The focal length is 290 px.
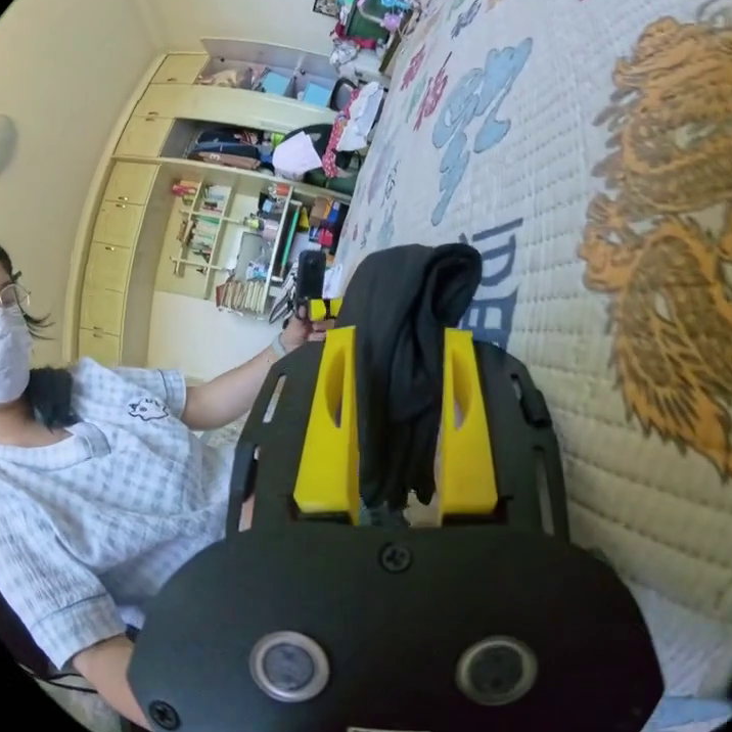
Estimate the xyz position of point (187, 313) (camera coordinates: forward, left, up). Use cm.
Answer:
(245.9, 172.3, 45.9)

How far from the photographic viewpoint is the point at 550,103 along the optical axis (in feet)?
0.26

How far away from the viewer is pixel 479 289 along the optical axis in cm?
13.3

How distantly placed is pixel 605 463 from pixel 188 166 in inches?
110.66

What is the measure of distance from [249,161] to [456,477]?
2.58 metres

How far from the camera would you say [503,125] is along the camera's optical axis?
11.6 cm

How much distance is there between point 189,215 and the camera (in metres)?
2.13

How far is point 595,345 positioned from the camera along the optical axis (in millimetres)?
68

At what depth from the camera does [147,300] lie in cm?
226.7

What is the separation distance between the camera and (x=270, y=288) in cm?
220.4

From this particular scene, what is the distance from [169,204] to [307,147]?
1.63 m

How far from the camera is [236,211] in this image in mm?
2292

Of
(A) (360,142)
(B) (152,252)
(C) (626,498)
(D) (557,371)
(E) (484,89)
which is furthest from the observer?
(B) (152,252)

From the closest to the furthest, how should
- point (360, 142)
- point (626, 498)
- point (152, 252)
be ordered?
point (626, 498) → point (360, 142) → point (152, 252)

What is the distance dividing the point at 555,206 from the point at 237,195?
2.93 meters

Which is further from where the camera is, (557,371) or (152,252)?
(152,252)

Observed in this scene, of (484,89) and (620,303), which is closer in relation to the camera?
(620,303)

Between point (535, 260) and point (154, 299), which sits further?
point (154, 299)

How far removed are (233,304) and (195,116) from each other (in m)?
1.64

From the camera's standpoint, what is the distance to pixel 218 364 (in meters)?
2.64

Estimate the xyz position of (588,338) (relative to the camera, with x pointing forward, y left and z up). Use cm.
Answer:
(7.1, -6.8, 0.7)

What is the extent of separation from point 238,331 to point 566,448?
2837 millimetres

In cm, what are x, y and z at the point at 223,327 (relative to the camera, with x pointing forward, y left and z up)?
(255.1, 136.1, 33.5)
